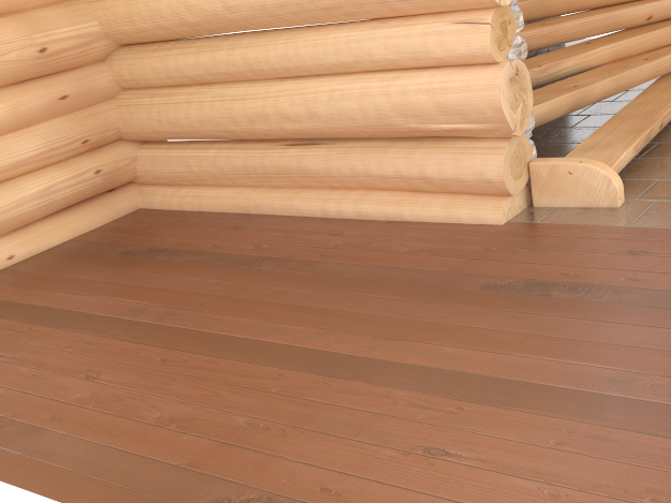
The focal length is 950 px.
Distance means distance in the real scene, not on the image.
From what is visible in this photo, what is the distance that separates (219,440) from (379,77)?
9.08 feet

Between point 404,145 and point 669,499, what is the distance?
333cm

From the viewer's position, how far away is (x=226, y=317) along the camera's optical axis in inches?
188

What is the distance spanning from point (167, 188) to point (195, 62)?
1096mm

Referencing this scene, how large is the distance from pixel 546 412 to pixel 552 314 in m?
0.85

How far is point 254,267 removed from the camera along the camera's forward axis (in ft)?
17.8

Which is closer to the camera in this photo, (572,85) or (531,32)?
(572,85)

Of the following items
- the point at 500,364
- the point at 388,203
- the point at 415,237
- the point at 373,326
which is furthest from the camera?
the point at 388,203

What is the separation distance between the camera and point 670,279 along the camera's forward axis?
428 centimetres

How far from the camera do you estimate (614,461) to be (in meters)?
3.01

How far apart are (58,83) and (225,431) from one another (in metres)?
3.80

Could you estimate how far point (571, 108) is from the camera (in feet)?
20.7

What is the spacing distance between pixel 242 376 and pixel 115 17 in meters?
3.50

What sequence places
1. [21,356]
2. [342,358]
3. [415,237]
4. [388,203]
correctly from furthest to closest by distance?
[388,203] > [415,237] > [21,356] > [342,358]

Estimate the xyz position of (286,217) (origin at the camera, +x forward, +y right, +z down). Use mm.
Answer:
(6304, -323, -225)

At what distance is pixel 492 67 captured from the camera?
204 inches

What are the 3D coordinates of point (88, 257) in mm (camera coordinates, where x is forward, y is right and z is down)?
(6203, -1614, 43)

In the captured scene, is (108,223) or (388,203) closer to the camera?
(388,203)

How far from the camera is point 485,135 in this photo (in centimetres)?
542

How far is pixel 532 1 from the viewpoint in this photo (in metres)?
7.37

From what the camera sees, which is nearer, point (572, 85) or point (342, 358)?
point (342, 358)

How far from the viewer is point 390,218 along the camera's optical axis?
229 inches

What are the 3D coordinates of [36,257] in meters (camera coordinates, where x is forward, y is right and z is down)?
(6.42, -2.02, 0.04)
